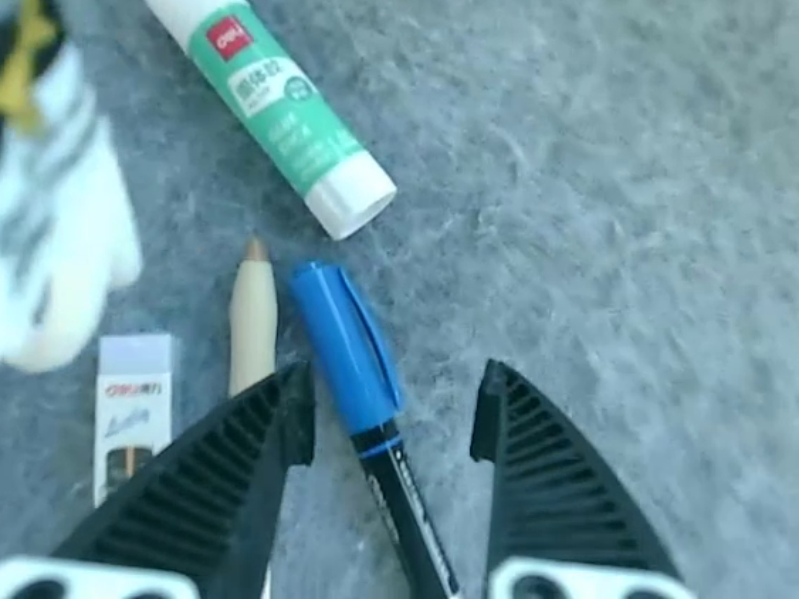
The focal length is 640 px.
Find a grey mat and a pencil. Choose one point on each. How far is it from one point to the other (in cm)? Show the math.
Grey mat: at (601, 131), depth ≈ 18.1 cm
Pencil: at (253, 317), depth ≈ 15.5 cm
Gap across the image ≈ 10.6 cm
Depth gap = 18.1 − 15.5 = 2.6 cm
Distance = √(gap across the image² + depth gap²) = √(10.6² + 2.6²) = 10.9 cm
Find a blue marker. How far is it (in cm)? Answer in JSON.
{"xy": [352, 345], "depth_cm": 15.4}
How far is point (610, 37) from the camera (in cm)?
18.7
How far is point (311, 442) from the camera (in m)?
0.122
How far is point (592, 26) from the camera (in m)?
0.187
